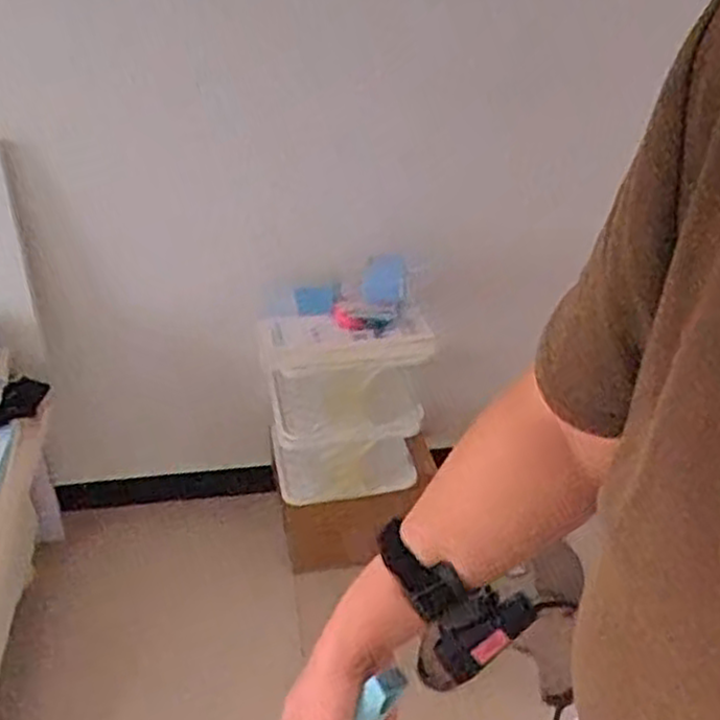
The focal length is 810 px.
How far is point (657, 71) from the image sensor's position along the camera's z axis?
147.8 cm

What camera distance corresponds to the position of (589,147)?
1.511 meters

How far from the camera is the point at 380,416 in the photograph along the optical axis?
4.699 ft

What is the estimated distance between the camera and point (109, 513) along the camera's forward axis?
1762 mm

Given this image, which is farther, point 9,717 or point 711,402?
point 9,717

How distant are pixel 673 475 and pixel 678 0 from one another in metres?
1.417

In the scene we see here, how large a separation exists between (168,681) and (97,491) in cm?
54.8

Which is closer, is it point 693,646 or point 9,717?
point 693,646

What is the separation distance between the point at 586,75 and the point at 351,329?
0.575 metres

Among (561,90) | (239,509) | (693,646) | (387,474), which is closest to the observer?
(693,646)

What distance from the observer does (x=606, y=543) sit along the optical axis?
266mm

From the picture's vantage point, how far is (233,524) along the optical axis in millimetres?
1771

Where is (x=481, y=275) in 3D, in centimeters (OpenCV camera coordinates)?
(22.2, -15.5, 150.2)

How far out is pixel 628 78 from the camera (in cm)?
144.4

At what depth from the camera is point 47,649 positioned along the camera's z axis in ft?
4.795

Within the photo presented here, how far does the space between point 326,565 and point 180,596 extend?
11.79 inches

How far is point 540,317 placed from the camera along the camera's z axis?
152.3cm

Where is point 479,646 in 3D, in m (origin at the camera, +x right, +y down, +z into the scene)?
(0.076, 0.182, 0.513)

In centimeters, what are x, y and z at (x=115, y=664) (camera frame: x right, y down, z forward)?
(-45.6, 56.7, 149.9)

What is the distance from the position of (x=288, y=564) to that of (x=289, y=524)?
8.3cm

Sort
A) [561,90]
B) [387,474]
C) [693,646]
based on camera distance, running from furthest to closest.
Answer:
[387,474] → [561,90] → [693,646]

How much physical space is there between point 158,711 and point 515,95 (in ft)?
4.133
